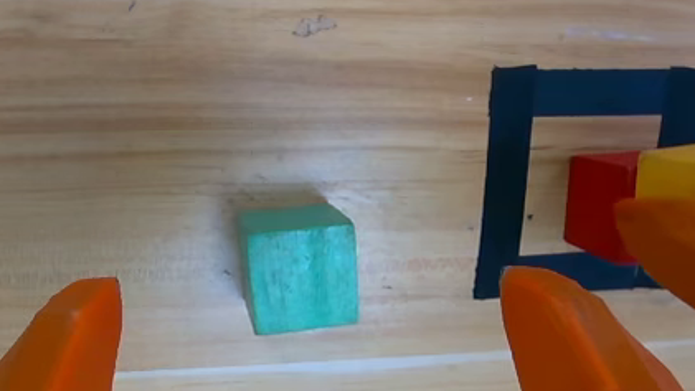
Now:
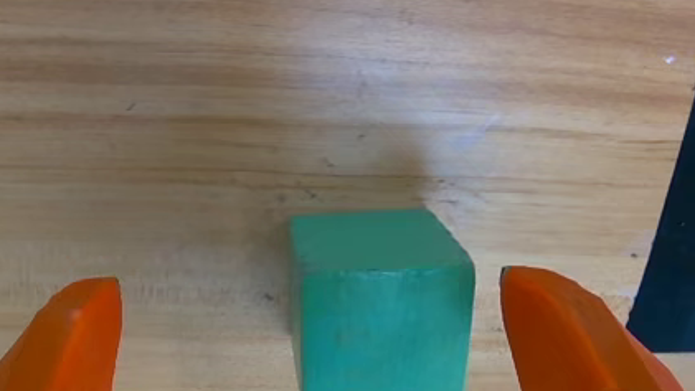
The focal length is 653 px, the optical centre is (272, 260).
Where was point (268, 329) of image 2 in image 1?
[228, 295]
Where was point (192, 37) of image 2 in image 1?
[167, 99]
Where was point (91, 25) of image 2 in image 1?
[102, 95]
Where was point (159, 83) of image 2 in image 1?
[146, 129]
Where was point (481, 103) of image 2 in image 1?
[354, 132]
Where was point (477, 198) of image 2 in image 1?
[361, 195]
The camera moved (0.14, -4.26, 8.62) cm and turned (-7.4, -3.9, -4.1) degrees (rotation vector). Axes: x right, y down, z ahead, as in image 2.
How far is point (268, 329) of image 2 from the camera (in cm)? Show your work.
In image 1: (228, 295)
Lens distortion: small
With the camera's turn undone = (228, 295) rotated by (7.4, 3.9, 4.1) degrees = (273, 209)
Shift in y = 209 - 329 = -120 px
Pixels from centre = 209 - 260 = -51 px
Depth = (focal length * move down - pixels from centre * move ahead) / shift = (653 * (-4.26) - (-51) * 8.62) / (-120) = (-2781.78 - (-439.62)) / (-120) = -2342.16 / (-120) = 19.5 cm
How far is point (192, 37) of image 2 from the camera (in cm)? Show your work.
In image 1: (167, 99)
Lens distortion: small
With the camera's turn undone = (167, 99) rotated by (7.4, 3.9, 4.1) degrees = (224, 2)
Shift in y = 2 - 37 = -35 px
Pixels from centre = 2 - 260 = -258 px
Depth = (focal length * move down - pixels from centre * move ahead) / shift = (653 * (-4.26) - (-258) * 8.62) / (-35) = (-2781.78 - (-2223.96)) / (-35) = -557.82 / (-35) = 15.9 cm
